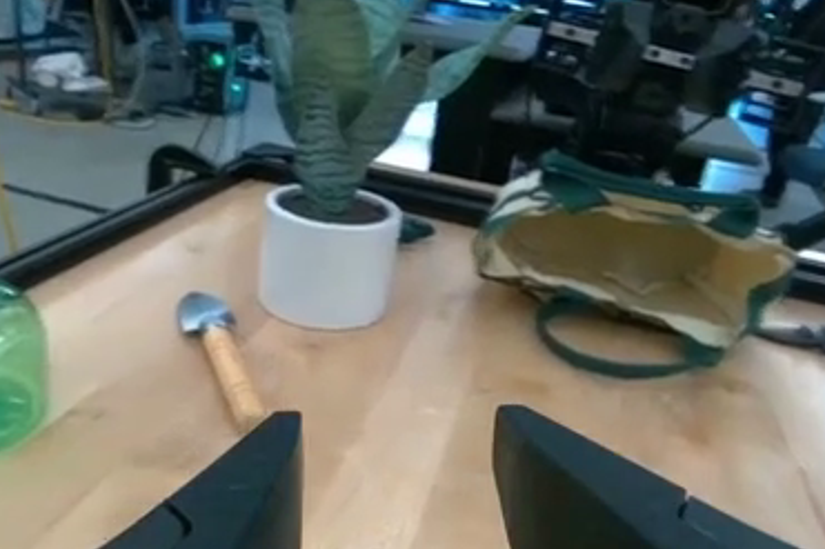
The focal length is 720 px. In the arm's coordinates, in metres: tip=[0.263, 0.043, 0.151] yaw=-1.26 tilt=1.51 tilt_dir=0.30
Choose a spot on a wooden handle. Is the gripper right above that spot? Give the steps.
Wooden handle: pixel (223, 354)
Spot straight below the gripper: below the picture
Gap right in the picture ~ -0.053 m
Gap up in the picture ~ 0.277 m
Picture right, in the arm's axes = (cos(yaw), sin(yaw)) = (cos(-1.26), sin(-1.26)) = (0.306, -0.952)
Picture up, in the arm's axes = (-sin(yaw), cos(yaw)) = (0.952, 0.306)
Move = gap right * picture right + gap up * picture up = -0.053 * (0.306, -0.952) + 0.277 * (0.952, 0.306) = (0.247, 0.135) m
Goal = tip + move = (0.263, 0.043) + (0.247, 0.135) = (0.510, 0.178) m
Distance to move = sqrt(0.247**2 + 0.135**2) = 0.281 m
Lined up (within 0.02 m)? 0.281 >= 0.02, so no
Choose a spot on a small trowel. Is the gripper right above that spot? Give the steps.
Small trowel: pixel (203, 314)
Spot straight below the gripper: below the picture
Gap right in the picture ~ -0.075 m
Gap up in the picture ~ 0.337 m
Picture right, in the arm's axes = (cos(yaw), sin(yaw)) = (cos(-1.26), sin(-1.26)) = (0.306, -0.952)
Picture up, in the arm's axes = (-sin(yaw), cos(yaw)) = (0.952, 0.306)
Move = gap right * picture right + gap up * picture up = -0.075 * (0.306, -0.952) + 0.337 * (0.952, 0.306) = (0.298, 0.175) m
Goal = tip + move = (0.263, 0.043) + (0.298, 0.175) = (0.561, 0.218) m
Distance to move = sqrt(0.298**2 + 0.175**2) = 0.346 m
Lined up (within 0.02 m)? 0.346 >= 0.02, so no
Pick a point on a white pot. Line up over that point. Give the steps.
White pot: pixel (327, 258)
Spot straight below the gripper: below the picture
Gap right in the picture ~ 0.002 m
Gap up in the picture ~ 0.347 m
Picture right, in the arm's axes = (cos(yaw), sin(yaw)) = (cos(-1.26), sin(-1.26)) = (0.306, -0.952)
Picture up, in the arm's axes = (-sin(yaw), cos(yaw)) = (0.952, 0.306)
Move = gap right * picture right + gap up * picture up = 0.002 * (0.306, -0.952) + 0.347 * (0.952, 0.306) = (0.331, 0.104) m
Goal = tip + move = (0.263, 0.043) + (0.331, 0.104) = (0.594, 0.147) m
Distance to move = sqrt(0.331**2 + 0.104**2) = 0.347 m
Already lined up (within 0.02 m)? 0.347 >= 0.02, so no
